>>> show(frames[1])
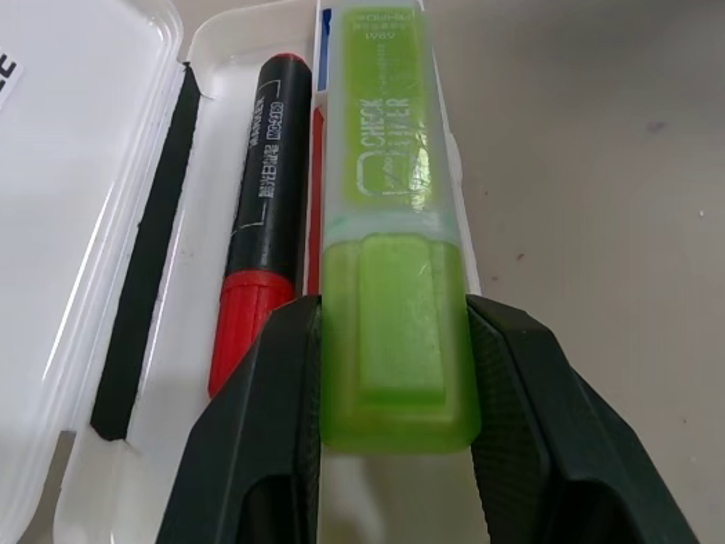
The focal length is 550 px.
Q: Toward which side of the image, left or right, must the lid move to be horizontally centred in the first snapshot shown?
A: right
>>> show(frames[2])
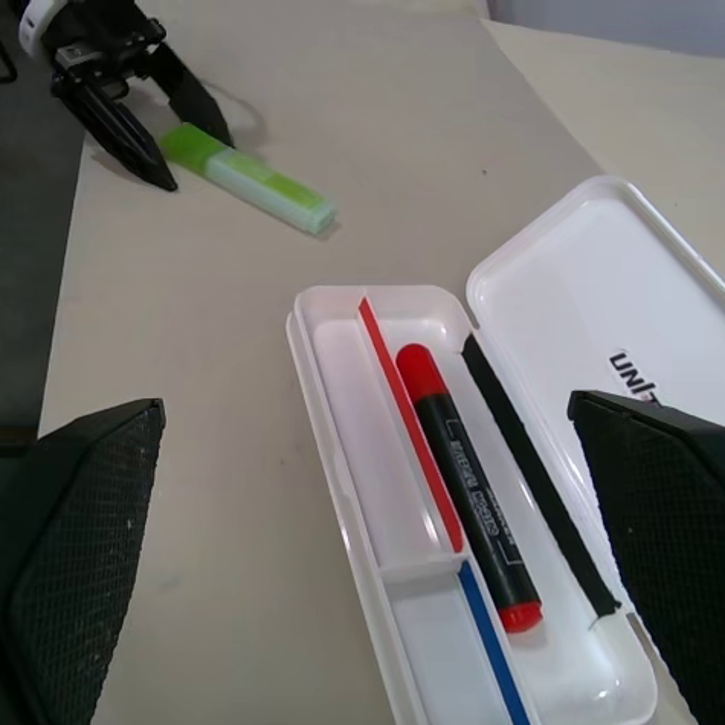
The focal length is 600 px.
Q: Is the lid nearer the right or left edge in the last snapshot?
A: right
